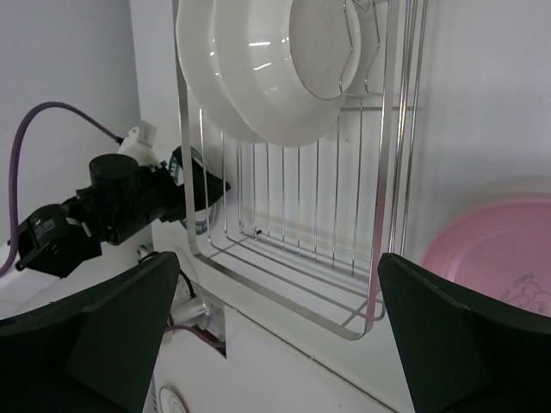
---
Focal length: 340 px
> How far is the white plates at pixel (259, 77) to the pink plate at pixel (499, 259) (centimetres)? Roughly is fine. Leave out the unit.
27
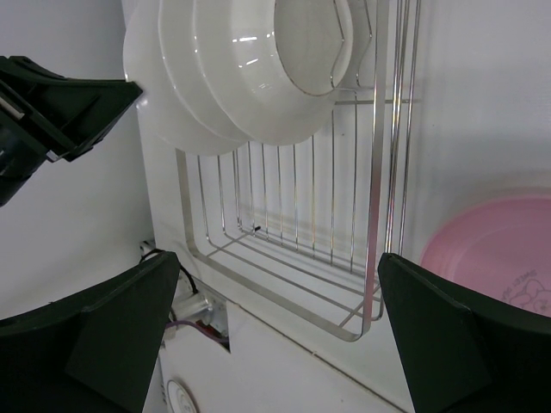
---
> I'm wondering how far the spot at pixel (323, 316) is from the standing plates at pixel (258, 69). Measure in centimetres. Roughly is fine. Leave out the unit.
35
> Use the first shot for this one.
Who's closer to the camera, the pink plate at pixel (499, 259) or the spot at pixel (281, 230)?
pink plate at pixel (499, 259)
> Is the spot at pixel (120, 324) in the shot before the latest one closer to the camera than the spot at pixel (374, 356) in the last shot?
yes
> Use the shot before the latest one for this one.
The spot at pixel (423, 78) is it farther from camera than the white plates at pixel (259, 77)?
yes
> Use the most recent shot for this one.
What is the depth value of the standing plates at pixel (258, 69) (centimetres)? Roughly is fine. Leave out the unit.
26
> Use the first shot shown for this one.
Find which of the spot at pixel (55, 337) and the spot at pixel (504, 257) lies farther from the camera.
spot at pixel (504, 257)
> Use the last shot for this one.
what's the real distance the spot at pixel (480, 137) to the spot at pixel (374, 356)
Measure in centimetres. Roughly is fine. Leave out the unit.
29
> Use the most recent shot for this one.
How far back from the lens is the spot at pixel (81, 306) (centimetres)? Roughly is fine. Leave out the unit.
9
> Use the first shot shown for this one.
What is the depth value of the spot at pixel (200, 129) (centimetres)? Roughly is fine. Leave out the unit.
63
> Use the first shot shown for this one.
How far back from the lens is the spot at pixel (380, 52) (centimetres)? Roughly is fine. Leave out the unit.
35
